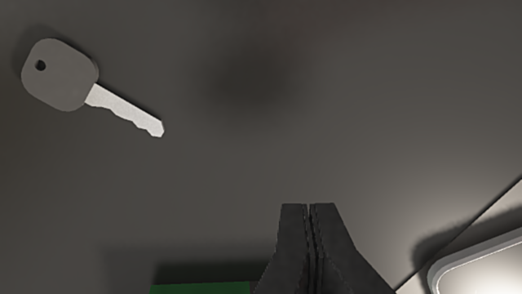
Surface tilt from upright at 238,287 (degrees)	0
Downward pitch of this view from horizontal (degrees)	69
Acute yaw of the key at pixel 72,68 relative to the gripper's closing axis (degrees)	35
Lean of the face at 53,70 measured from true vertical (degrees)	90
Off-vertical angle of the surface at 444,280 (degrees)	89
